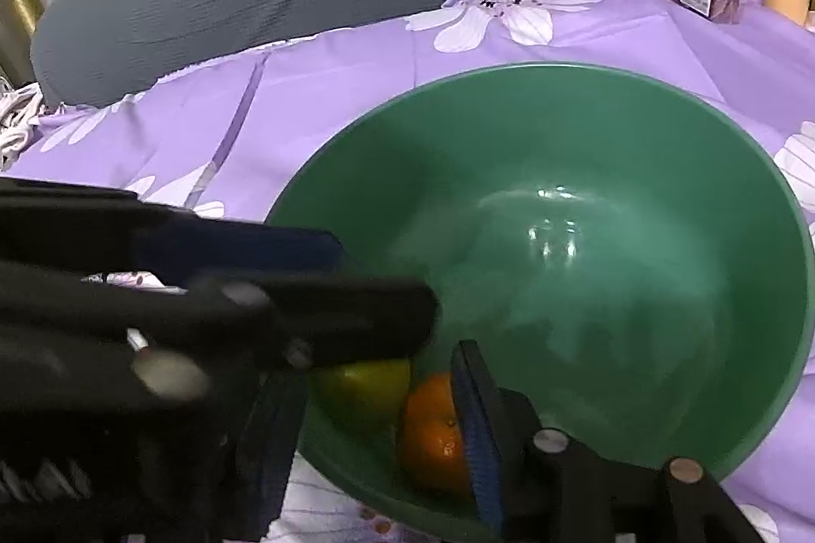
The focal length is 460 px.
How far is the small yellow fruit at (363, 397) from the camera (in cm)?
16.4
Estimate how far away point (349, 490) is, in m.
0.104
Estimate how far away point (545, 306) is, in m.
0.205
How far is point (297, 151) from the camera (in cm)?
33.8
